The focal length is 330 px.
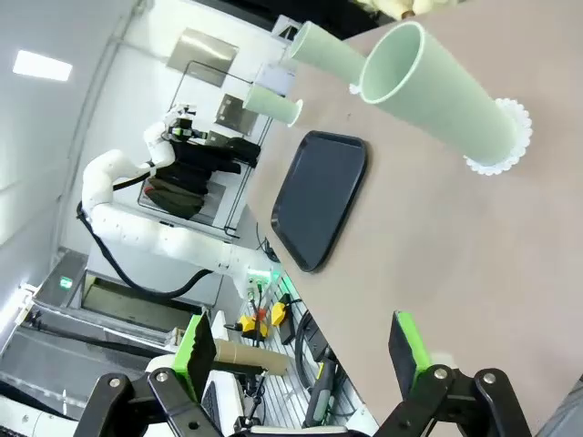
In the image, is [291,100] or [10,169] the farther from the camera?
[10,169]

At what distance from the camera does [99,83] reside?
9.247ft

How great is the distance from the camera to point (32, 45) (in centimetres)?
170.7

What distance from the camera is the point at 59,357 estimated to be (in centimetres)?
288.7

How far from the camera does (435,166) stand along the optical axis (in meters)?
0.40

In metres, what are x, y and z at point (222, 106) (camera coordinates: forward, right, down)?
(3.242, -0.619, -1.264)

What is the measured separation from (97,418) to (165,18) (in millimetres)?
3605

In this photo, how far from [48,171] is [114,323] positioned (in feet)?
6.16

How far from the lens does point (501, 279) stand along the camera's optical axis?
26.8 centimetres

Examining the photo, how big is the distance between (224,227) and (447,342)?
3.54 m

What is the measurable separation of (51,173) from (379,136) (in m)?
3.39

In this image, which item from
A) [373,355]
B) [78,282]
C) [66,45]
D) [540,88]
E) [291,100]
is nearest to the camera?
[540,88]

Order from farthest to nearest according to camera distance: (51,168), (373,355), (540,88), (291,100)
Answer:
(51,168)
(291,100)
(373,355)
(540,88)

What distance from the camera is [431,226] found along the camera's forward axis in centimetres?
38.2

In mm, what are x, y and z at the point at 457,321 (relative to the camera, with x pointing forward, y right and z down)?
(307, 184, 98)

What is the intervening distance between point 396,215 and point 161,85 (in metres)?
3.25

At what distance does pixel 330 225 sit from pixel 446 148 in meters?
0.27

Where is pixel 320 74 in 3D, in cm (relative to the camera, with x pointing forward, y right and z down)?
(88.4, 10.8, -44.4)

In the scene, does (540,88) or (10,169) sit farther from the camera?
(10,169)

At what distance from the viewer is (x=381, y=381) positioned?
1.259ft

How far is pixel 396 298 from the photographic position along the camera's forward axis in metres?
0.41

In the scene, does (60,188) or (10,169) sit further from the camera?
(60,188)

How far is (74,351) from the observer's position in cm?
301.8
